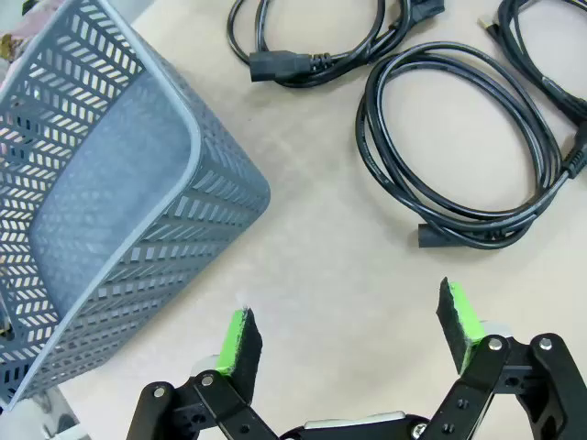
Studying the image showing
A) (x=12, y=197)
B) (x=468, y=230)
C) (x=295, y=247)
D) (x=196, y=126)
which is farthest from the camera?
(x=12, y=197)

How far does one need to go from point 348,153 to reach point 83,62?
0.253m

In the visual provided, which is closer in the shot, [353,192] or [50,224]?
[353,192]

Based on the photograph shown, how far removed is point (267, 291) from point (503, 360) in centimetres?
19.2

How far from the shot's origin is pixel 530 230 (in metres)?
0.204

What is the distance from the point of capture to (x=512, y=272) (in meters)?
0.206

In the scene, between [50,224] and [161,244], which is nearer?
[161,244]

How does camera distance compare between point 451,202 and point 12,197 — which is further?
point 12,197

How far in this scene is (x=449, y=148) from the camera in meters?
0.223

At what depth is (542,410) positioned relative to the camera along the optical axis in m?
0.069

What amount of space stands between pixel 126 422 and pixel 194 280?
0.637ft

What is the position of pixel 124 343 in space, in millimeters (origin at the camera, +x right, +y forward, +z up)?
(-163, 277, -114)

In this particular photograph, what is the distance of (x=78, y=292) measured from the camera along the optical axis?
301 mm

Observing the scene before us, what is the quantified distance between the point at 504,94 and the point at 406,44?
89 millimetres

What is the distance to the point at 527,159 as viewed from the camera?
0.677 feet

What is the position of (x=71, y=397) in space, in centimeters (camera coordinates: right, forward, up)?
(-27.8, 30.7, -21.4)

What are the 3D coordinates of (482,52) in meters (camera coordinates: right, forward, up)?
(0.149, 0.209, 0.136)

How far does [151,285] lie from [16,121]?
22.1 cm

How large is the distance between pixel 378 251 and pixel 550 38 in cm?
25.6

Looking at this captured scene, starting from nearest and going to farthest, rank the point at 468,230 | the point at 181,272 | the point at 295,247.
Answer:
the point at 468,230 → the point at 181,272 → the point at 295,247

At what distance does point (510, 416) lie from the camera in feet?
0.641

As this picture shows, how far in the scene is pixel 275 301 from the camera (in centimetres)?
24.9

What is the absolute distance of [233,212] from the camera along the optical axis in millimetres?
207
